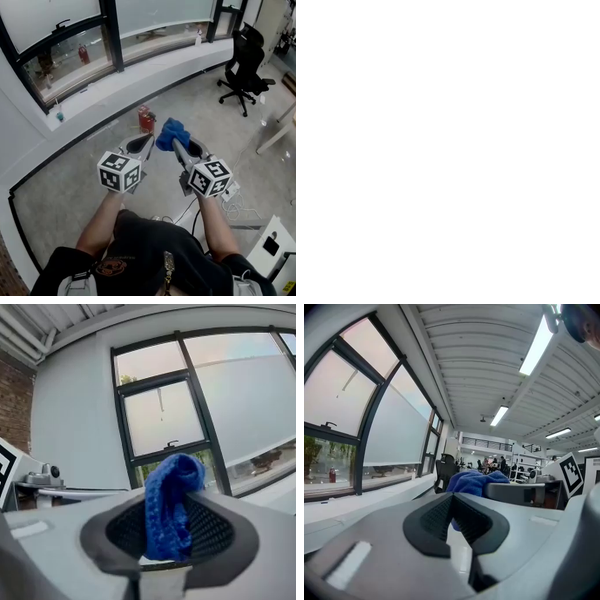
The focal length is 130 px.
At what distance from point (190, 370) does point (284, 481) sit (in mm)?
1686

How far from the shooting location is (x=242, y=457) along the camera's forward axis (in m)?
1.222

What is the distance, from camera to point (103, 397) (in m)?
1.160

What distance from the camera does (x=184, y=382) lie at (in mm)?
1307

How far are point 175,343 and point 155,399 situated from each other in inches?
33.56

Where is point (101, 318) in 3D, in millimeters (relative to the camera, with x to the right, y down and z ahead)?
(-628, -1472, 1023)

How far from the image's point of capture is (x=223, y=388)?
1.220 metres

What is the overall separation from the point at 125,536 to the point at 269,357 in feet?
7.806

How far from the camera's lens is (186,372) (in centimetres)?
124.6

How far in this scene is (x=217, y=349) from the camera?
121.6 centimetres

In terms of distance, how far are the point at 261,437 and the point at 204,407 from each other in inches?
31.35

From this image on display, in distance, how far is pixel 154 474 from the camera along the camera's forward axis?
9.5 cm

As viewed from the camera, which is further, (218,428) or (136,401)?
(136,401)

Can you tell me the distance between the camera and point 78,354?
4.029 feet

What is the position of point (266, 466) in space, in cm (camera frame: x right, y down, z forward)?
(135.7, 23.9, 117.3)

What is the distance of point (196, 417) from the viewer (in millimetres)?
1296

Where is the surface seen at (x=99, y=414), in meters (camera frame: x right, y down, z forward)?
(-0.453, -0.333, 1.167)

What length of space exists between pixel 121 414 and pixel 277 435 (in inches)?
74.25

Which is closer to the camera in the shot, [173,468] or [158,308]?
[173,468]

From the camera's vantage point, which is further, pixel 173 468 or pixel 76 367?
pixel 76 367

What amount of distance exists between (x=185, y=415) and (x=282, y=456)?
52.47 inches
